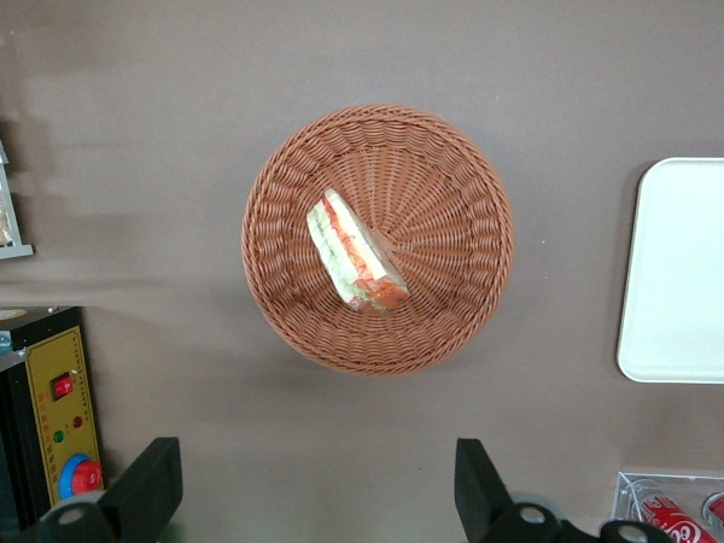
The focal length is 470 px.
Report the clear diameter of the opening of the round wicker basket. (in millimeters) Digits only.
274
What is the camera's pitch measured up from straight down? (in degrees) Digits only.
9
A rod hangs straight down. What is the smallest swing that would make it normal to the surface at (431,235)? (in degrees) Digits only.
2
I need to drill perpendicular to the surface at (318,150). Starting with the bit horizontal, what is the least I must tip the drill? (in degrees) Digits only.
34
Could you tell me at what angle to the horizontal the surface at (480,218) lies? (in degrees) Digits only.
61
